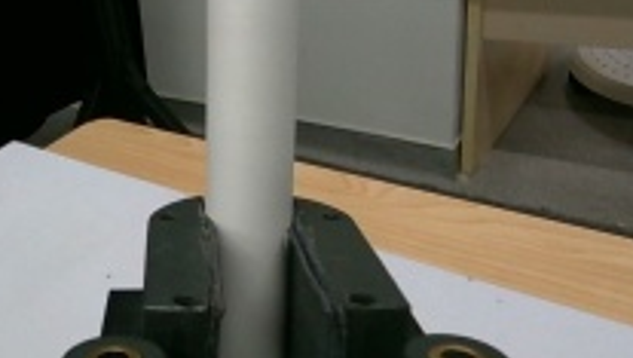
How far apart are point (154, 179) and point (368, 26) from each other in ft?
3.471

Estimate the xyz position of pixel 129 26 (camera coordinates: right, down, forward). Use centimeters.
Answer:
(-44.3, -36.6, 154.7)

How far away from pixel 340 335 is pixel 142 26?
5.904 ft

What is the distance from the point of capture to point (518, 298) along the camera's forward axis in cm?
36.0

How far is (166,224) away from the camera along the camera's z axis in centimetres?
9.2

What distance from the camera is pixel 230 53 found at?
90 mm

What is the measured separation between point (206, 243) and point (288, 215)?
1.4cm

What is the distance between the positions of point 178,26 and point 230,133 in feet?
5.579

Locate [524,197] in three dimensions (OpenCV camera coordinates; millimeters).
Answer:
(425, 41, 1504)

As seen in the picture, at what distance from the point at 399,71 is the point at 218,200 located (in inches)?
57.74

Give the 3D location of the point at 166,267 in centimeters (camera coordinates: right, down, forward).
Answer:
(-1.8, 1.1, 8.0)

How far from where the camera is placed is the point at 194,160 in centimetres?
54.6

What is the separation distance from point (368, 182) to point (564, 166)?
1.199 m

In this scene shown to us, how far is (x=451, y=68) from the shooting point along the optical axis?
4.848ft

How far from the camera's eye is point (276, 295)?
95mm

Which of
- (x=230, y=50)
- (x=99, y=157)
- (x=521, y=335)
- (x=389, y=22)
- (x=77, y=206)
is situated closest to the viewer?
(x=230, y=50)

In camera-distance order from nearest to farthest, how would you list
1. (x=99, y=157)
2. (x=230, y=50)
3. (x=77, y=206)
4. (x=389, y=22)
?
1. (x=230, y=50)
2. (x=77, y=206)
3. (x=99, y=157)
4. (x=389, y=22)

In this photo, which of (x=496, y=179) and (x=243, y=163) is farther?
(x=496, y=179)

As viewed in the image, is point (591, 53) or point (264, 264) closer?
point (264, 264)

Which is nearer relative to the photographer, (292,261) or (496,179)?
(292,261)

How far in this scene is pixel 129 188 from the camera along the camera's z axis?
0.478m

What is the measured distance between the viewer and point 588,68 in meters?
1.767

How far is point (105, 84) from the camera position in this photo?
1.372 m
